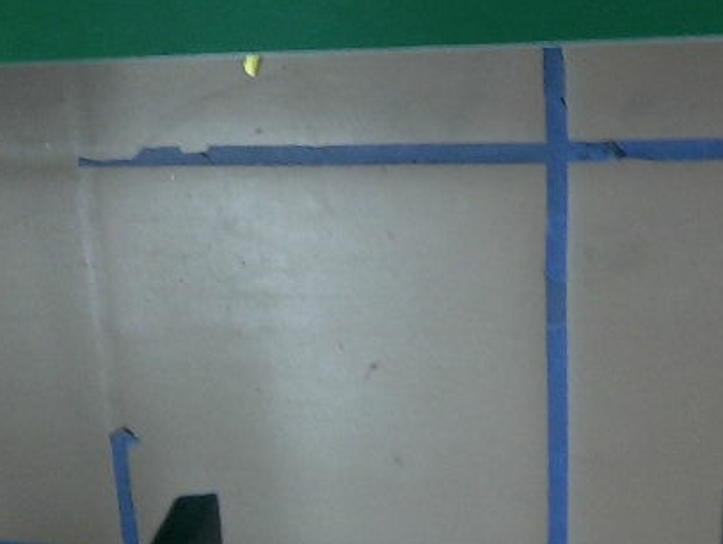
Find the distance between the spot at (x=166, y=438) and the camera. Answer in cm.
47.6 cm

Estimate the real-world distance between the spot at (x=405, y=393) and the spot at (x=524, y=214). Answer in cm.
11.3 cm

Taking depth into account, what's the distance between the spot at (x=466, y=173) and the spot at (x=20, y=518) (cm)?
35.0 cm

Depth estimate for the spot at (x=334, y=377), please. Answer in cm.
43.5 cm

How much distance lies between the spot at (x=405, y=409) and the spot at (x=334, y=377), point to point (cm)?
4.1 cm

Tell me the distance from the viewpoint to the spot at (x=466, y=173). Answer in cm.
38.7 cm

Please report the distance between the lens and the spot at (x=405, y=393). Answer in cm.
42.5 cm

